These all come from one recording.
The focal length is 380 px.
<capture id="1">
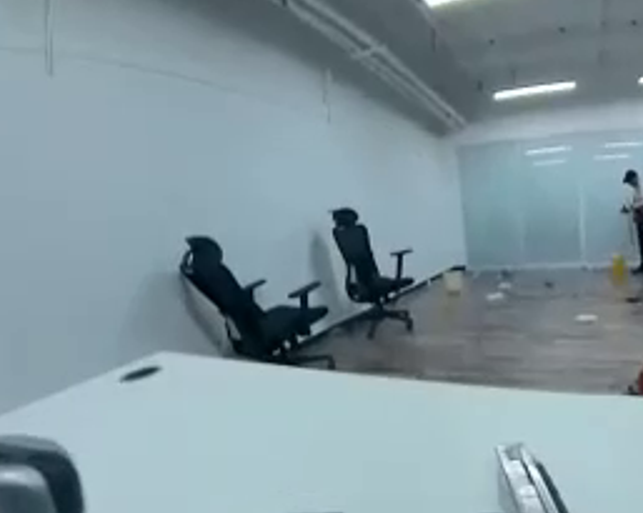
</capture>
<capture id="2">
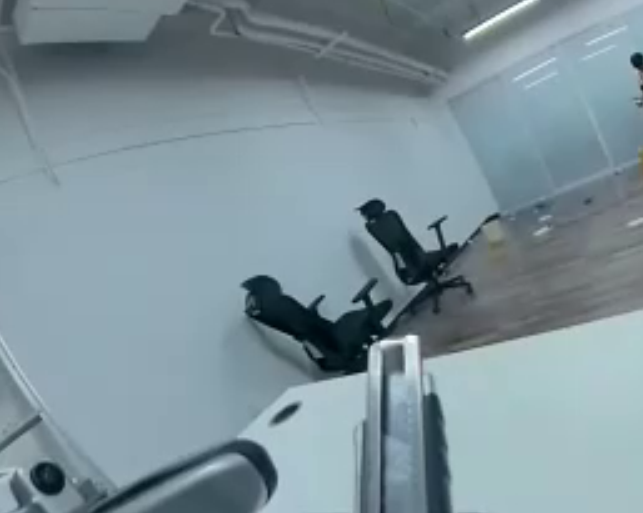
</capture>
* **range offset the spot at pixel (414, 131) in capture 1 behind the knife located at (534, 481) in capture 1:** 543 cm
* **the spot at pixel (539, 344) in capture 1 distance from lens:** 239 cm
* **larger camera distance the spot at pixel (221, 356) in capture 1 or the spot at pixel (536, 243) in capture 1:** the spot at pixel (536, 243) in capture 1
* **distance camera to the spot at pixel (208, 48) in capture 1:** 277 cm
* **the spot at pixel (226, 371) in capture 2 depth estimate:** 221 cm
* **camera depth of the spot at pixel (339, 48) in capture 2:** 380 cm
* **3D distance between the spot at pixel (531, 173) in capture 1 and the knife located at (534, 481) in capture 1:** 625 cm
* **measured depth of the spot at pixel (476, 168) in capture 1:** 580 cm
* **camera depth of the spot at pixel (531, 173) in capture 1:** 536 cm
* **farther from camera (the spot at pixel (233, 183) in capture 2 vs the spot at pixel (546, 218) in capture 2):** the spot at pixel (546, 218) in capture 2
